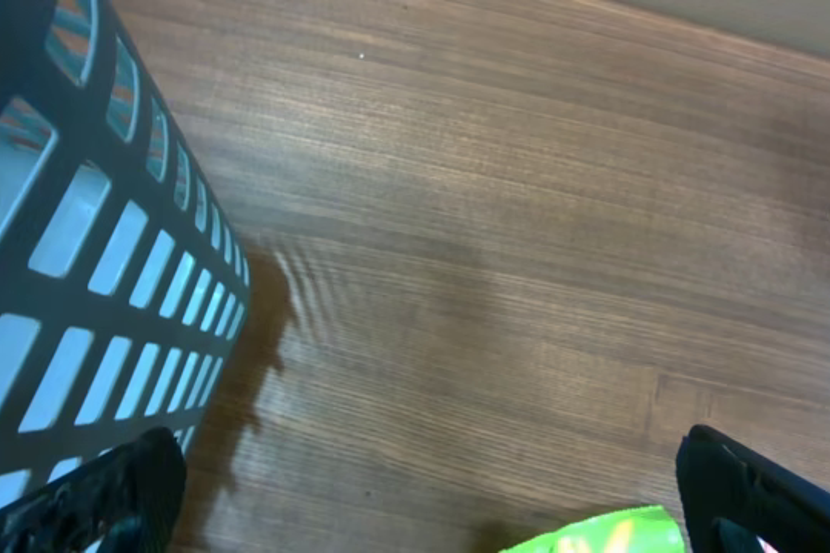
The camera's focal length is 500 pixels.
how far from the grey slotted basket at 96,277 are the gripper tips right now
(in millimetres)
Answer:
Roughly 100 mm.
